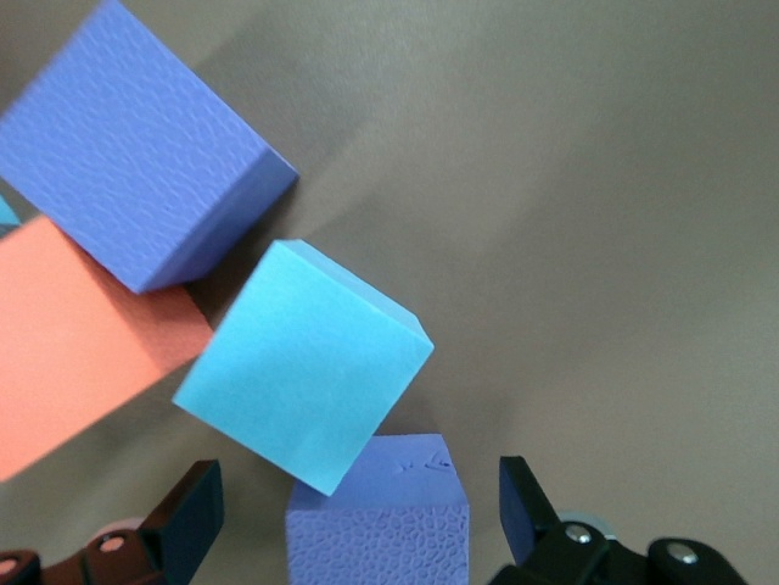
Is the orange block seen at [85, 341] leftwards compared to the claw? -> yes
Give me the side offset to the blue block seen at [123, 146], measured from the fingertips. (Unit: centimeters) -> 6.7 centimeters to the left or so.
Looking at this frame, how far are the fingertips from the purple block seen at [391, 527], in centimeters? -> 2.3 centimeters in a straight line.
